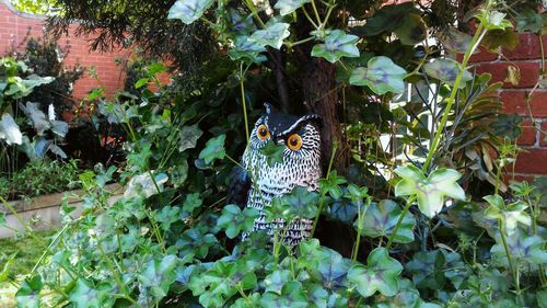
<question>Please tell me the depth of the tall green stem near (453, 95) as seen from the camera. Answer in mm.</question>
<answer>Roughly 1383 millimetres.</answer>
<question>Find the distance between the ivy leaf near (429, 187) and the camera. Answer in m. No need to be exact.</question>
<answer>Roughly 1.32 metres.</answer>
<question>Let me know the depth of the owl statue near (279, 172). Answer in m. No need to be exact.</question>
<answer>Roughly 1.74 metres.</answer>
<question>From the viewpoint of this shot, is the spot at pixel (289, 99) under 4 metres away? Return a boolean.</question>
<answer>True</answer>
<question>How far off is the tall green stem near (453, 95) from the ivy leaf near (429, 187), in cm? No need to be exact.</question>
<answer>Roughly 18 centimetres.</answer>
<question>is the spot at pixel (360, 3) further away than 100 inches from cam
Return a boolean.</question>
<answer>False</answer>
